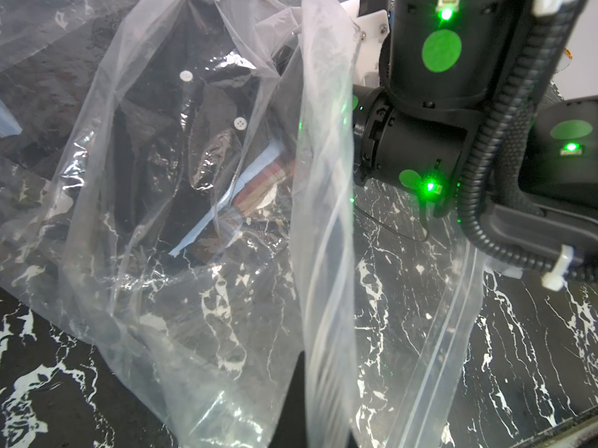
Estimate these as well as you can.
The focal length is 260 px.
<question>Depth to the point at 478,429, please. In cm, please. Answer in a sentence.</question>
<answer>The camera sees the point at 478,429 at a depth of 25.9cm.</answer>
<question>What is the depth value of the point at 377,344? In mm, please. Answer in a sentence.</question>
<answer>From the lens, the point at 377,344 is about 265mm away.</answer>
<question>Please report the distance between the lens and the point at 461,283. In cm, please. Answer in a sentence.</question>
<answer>The z-distance from the camera to the point at 461,283 is 31.0cm.</answer>
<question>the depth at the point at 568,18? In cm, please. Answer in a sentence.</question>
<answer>Along the camera's viewing axis, the point at 568,18 is 7.7cm out.</answer>
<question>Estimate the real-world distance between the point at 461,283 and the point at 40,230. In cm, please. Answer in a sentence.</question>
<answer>The straight-line distance between the point at 461,283 and the point at 40,230 is 43.8cm.</answer>
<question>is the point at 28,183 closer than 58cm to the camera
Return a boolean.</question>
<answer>true</answer>
